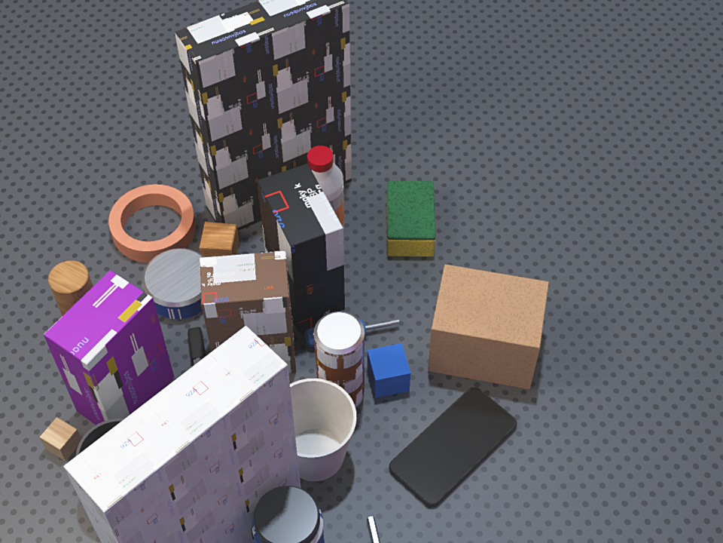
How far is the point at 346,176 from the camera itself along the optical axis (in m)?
1.459

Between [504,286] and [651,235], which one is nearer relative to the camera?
[504,286]

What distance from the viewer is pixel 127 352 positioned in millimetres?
1184

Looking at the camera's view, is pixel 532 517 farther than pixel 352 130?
No

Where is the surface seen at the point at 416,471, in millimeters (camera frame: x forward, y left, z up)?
(1229, -59, -217)

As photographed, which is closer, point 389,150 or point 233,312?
point 233,312

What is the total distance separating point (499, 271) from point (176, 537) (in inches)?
21.82

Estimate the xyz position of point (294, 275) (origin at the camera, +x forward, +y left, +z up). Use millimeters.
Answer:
(1241, 74, -5)

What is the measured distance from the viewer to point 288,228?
1209mm

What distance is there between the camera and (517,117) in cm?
153.8

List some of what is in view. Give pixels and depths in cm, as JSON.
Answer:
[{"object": "box", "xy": [248, 300], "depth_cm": 117.9}, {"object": "cup", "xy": [321, 427], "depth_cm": 126.0}]

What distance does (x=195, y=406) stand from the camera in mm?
942

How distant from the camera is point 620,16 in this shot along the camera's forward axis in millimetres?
1652

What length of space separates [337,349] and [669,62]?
731 millimetres

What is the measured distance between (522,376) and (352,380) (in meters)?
0.198

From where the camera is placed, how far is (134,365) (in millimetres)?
1210

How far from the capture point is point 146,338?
1.203m

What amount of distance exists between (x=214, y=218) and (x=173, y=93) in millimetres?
234
